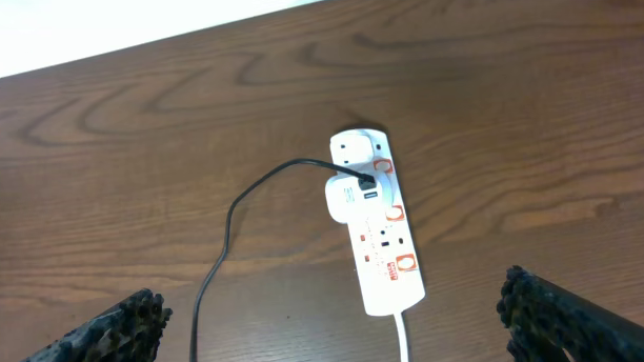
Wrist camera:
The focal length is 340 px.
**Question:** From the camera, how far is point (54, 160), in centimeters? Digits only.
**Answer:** 47.2

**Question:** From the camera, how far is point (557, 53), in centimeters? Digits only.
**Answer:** 43.4

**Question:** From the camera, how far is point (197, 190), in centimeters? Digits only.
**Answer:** 43.6

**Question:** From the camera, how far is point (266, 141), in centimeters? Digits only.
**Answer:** 44.1

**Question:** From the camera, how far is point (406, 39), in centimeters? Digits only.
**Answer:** 45.2

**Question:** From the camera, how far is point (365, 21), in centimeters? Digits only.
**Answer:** 46.5

